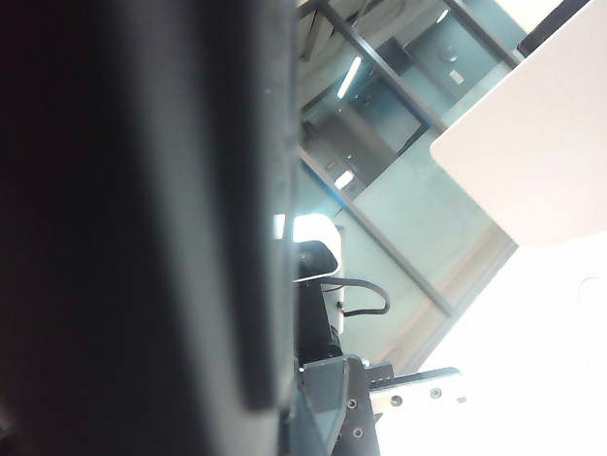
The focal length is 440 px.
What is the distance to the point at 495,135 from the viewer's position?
0.807m

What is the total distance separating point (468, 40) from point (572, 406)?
11.565 ft

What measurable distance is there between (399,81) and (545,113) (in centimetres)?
274.4

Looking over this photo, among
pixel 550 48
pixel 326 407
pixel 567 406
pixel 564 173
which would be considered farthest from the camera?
pixel 564 173

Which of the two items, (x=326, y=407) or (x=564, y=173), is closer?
(x=326, y=407)

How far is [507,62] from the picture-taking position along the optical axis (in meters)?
3.325

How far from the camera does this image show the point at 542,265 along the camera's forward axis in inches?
36.53

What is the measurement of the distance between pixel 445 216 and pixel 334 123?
42.17 inches

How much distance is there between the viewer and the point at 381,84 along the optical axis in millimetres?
3370

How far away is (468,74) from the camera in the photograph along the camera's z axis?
3.413m

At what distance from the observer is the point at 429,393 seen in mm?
227

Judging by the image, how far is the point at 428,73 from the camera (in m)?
3.435

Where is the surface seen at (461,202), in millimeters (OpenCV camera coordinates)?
(1137, -186, 3173)

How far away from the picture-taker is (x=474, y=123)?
824 millimetres

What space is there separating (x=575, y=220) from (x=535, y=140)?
0.192 metres

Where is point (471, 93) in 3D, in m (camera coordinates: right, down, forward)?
(1.295, -1.034, 3.386)

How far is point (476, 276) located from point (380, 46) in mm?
1909

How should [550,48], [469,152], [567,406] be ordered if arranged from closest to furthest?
1. [567,406]
2. [550,48]
3. [469,152]

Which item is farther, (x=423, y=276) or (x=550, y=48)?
(x=423, y=276)

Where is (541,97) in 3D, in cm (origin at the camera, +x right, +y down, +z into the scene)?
(37.2, -20.4, 68.6)

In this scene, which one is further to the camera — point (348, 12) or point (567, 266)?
point (348, 12)

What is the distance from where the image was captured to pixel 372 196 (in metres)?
3.180
